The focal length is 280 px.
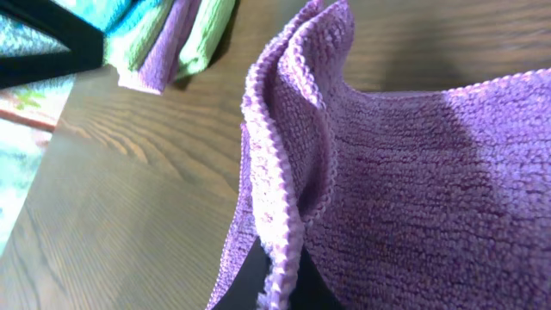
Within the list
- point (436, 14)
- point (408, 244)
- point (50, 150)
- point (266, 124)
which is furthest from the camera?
point (50, 150)

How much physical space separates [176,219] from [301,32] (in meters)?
0.188

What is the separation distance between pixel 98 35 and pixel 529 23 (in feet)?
0.586

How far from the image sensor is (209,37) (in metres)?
0.254

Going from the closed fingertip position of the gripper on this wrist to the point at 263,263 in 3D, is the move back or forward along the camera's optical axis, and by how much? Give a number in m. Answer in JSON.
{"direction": "back", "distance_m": 0.024}

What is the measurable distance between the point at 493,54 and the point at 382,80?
0.156 ft

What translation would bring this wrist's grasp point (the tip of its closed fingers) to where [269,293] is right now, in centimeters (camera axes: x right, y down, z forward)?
(-0.1, -0.4, -3.2)

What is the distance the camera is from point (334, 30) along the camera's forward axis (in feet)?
0.361

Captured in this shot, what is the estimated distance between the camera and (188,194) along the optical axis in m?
0.234

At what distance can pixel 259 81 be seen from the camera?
0.329 ft

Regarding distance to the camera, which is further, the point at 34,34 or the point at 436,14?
the point at 436,14

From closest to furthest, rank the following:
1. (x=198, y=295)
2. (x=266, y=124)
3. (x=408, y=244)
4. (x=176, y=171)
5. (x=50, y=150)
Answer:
(x=266, y=124) < (x=408, y=244) < (x=198, y=295) < (x=176, y=171) < (x=50, y=150)

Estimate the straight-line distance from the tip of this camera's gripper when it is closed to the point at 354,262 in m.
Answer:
0.047

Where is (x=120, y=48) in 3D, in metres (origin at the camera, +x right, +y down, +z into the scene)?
(-0.151, -0.104, 0.273)

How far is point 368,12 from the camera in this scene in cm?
16.9

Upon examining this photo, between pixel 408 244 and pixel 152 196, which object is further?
pixel 152 196

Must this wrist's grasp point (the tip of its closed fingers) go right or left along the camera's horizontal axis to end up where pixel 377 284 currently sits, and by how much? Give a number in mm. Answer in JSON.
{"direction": "right", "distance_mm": 44}

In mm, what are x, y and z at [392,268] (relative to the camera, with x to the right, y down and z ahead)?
(49, 47, 115)

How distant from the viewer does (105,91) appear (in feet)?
1.546

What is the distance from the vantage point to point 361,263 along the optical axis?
12.1cm

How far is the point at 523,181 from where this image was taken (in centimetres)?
9.9

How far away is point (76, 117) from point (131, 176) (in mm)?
343

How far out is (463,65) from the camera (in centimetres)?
12.7

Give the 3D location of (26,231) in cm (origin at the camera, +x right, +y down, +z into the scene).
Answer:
(-48.5, 15.2, 54.3)

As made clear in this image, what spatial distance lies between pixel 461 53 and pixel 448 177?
6.1 centimetres

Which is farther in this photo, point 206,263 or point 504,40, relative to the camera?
point 206,263
